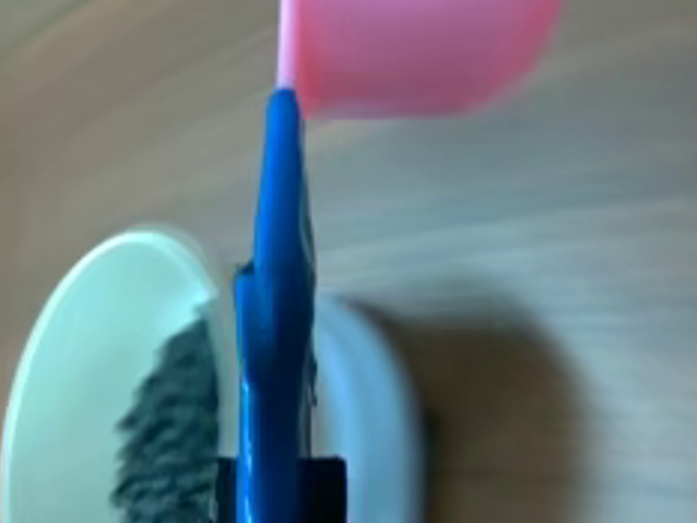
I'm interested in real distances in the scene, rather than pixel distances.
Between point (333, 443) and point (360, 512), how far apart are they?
1.07 inches

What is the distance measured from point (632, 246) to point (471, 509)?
11.4cm

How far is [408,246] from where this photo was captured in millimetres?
420

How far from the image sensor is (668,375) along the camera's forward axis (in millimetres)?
325

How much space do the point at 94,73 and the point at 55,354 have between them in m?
0.301

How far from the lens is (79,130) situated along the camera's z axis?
0.671 meters

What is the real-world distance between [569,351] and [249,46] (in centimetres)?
27.5

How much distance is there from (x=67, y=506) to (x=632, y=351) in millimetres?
252

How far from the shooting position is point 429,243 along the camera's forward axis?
41.2 centimetres

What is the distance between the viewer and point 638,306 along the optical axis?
1.109ft

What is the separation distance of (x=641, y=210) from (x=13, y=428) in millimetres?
281

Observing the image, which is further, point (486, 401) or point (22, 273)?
point (22, 273)

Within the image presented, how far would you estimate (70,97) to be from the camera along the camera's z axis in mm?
694

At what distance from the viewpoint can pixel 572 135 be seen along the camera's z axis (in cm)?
37.1

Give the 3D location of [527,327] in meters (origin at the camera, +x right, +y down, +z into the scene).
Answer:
(0.066, 0.024, 0.368)

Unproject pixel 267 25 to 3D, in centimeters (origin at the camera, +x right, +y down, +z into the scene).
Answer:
(-4.5, -13.1, 53.1)

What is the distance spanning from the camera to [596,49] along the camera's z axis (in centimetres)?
37.1

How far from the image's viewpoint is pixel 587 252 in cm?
35.7

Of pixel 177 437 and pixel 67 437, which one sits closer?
pixel 177 437

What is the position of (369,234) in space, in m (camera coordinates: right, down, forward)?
(0.009, -0.012, 0.440)

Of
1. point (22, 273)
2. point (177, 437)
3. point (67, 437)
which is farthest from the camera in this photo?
point (22, 273)

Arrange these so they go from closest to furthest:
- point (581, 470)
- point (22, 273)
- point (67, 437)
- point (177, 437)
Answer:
point (581, 470), point (177, 437), point (67, 437), point (22, 273)
